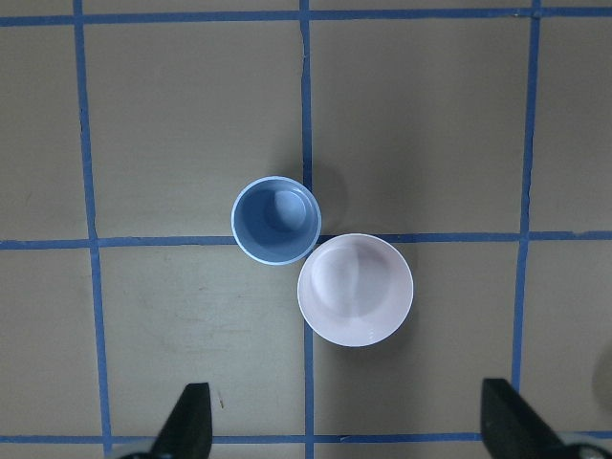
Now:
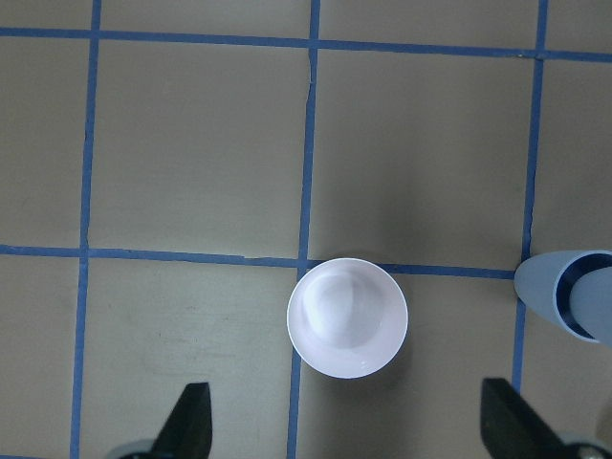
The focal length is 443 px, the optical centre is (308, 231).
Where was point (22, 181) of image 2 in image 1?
[23, 176]
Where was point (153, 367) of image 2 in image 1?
[172, 346]
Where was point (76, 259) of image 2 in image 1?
[87, 250]
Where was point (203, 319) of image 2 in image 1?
[216, 299]
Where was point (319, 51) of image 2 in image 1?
[311, 22]
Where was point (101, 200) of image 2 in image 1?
[105, 190]
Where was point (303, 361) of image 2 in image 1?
[315, 332]
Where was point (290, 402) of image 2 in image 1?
[305, 369]
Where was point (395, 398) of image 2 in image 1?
[404, 359]
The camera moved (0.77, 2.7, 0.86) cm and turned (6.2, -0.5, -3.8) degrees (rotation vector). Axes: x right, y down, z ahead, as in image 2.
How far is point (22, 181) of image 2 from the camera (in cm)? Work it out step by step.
Same point in image 1: (23, 176)
Lens distortion: small
Corrected for the turn = (23, 176) rotated by (-6.2, 0.5, 3.8) degrees = (34, 206)
Disparity in y = 206 - 181 = 25 px
Pixels from centre = 206 - 231 = -25 px
Depth = (focal length × move down - pixels from centre × move ahead) / disparity = (443 × 2.7 - (-25) × 0.86) / 25 = (1196.1 - (-21.5)) / 25 = 1217.6 / 25 = 48.7 cm
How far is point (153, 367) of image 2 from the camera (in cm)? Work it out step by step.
Same point in image 1: (172, 346)
Lens distortion: small
Corrected for the turn = (172, 346) rotated by (-6.2, 0.5, 3.8) degrees = (163, 389)
Disparity in y = 389 - 367 = 22 px
Pixels from centre = 389 - 231 = 158 px
Depth = (focal length × move down - pixels from centre × move ahead) / disparity = (443 × 2.7 - 158 × 0.86) / 22 = (1196.1 - 135.88) / 22 = 1060.22 / 22 = 48.2 cm
